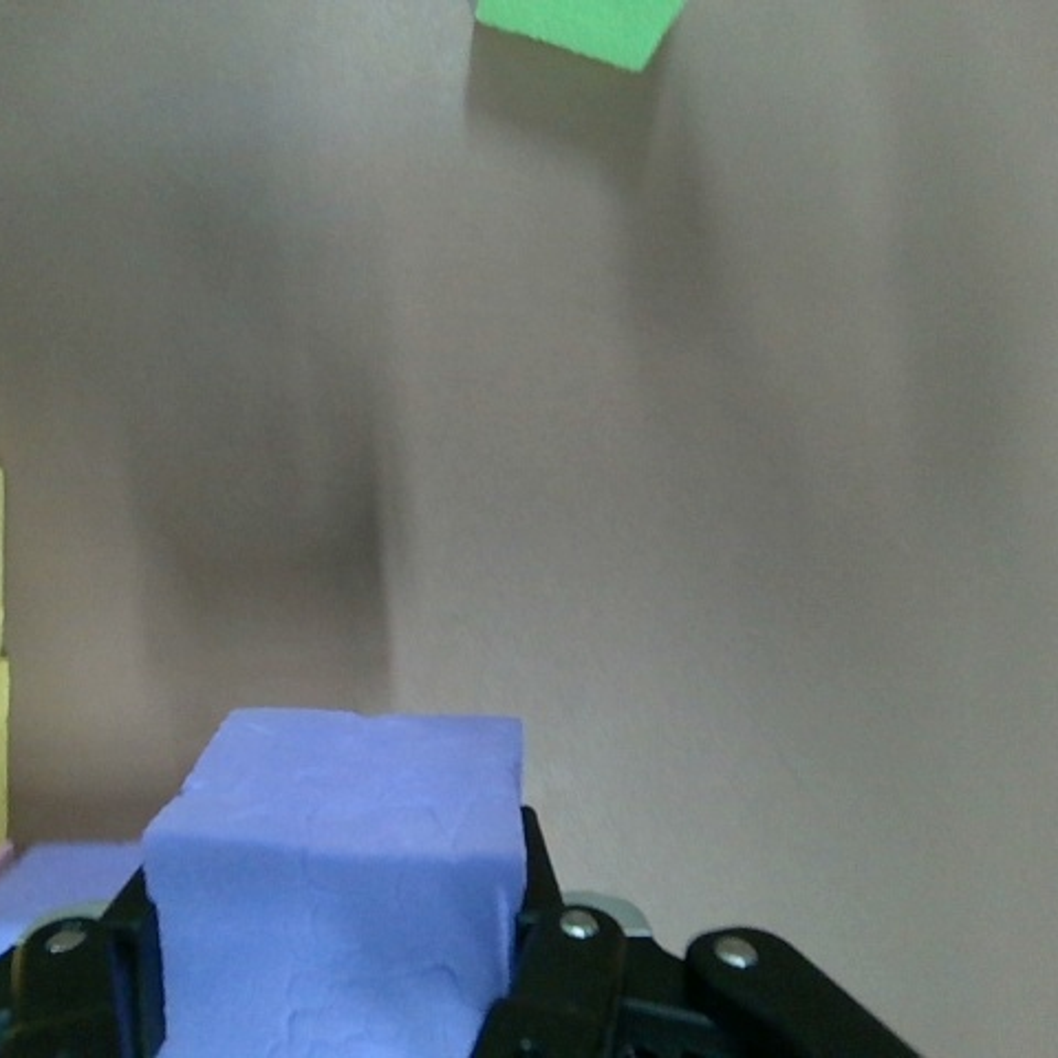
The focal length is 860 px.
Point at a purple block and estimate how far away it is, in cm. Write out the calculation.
Location: (333, 858)
Opposite edges: (148, 883), (523, 883)
Apparent size = 523 − 148 = 375 px
Actual size ≈ 5.4 cm
Distance = focal length × actual size / apparent size = 860 × 5.4 / 375 = 12.4 cm
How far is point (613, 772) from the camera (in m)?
0.288
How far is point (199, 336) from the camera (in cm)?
28.1
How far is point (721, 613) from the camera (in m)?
0.290
